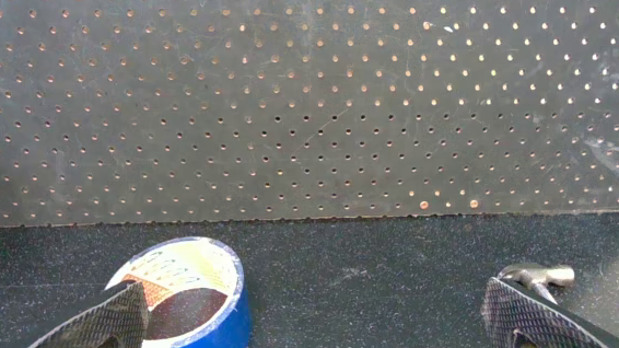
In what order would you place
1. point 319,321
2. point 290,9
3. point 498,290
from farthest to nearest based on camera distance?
point 290,9
point 319,321
point 498,290

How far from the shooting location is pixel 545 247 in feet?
1.066

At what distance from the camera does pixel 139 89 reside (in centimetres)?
31.5

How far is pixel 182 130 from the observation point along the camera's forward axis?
32.9 centimetres

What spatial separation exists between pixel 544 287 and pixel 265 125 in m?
0.264

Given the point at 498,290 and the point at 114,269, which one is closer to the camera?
the point at 498,290

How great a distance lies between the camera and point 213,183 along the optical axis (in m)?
0.349

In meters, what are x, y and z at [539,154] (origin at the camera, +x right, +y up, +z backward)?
(0.223, 0.019, -0.341)

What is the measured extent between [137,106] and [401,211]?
26.9cm

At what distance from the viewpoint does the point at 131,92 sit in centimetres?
31.6

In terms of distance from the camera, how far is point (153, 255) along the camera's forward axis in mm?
254

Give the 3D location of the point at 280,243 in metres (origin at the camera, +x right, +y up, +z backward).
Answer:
(-0.027, -0.065, -0.335)

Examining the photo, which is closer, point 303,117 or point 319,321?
point 319,321

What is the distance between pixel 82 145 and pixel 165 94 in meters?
0.095

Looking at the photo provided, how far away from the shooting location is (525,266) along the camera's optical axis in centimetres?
29.6

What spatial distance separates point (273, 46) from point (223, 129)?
0.087 m

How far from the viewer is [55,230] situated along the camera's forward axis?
0.358m
